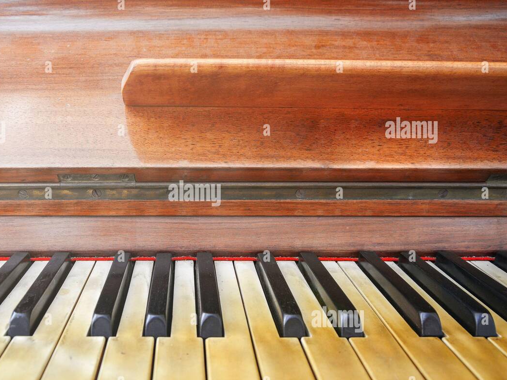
* **Euclidean distance the yellowed ivory key seen at (422, 348) to the black key seen at (450, 296) (centimeters):** 4.9
* **lens-to-yellowed ivory key seen at (422, 348) distance (centimeters):** 21.2
* **the black key seen at (450, 296) depth value (centimeters):** 24.1
